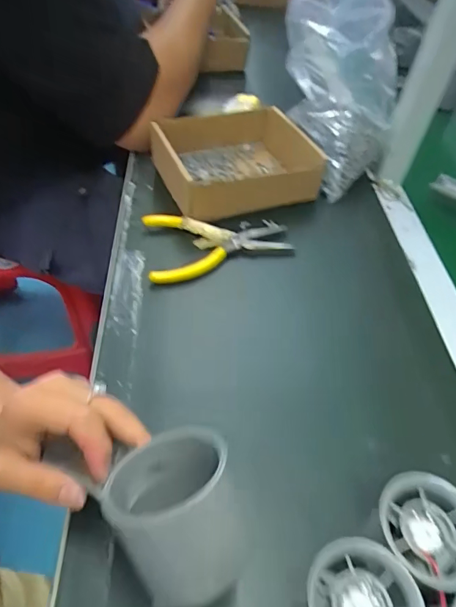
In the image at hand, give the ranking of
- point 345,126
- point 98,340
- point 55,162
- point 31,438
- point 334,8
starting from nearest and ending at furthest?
point 31,438, point 98,340, point 334,8, point 345,126, point 55,162

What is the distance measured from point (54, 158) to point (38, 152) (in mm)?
27

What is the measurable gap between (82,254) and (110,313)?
14.85 inches

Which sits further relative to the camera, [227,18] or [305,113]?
[227,18]

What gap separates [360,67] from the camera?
50.2 centimetres

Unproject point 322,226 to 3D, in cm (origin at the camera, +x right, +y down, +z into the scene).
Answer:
(10.0, -8.2, 47.9)

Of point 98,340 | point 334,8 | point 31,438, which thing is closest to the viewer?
point 31,438

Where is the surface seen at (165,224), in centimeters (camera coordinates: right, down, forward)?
(-6.5, -8.3, 46.8)

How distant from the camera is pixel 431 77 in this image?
1.434ft

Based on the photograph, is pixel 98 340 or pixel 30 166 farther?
pixel 30 166

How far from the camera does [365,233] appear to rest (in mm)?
466

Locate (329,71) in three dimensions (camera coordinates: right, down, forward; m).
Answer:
(0.116, -0.266, 0.513)

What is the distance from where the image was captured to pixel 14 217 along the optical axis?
0.73 meters

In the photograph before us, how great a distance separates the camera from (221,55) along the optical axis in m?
0.76

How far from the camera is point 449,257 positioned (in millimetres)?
561

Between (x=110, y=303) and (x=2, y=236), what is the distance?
44.5 centimetres

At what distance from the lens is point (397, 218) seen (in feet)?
1.70

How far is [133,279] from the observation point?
1.379 ft

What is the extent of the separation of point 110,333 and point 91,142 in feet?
1.09

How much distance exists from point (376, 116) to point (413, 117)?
0.07m

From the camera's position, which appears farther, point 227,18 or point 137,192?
point 227,18

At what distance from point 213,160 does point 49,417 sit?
1.263 ft

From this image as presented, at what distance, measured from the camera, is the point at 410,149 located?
511 millimetres
